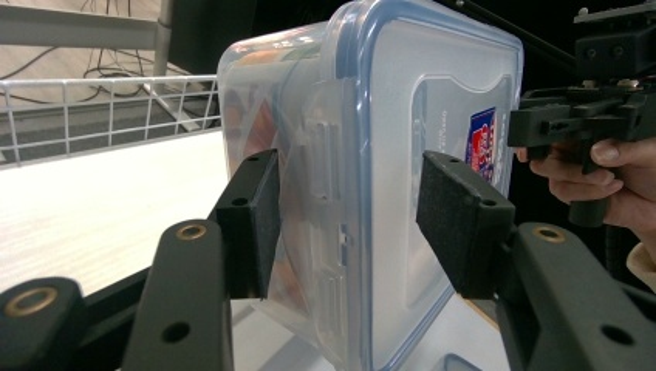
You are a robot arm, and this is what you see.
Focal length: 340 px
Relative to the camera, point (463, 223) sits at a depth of 9cm.
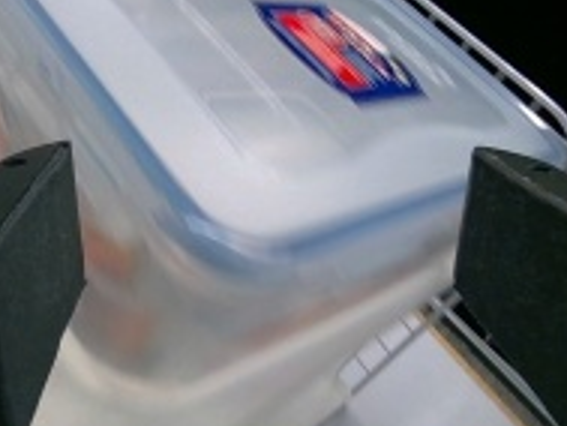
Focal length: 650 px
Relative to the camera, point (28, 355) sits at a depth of 8cm.
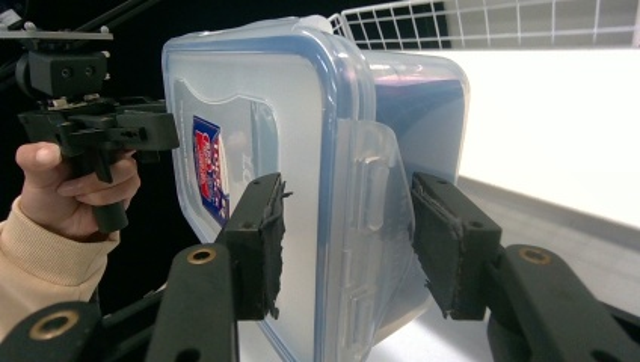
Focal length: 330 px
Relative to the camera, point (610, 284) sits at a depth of 29cm.
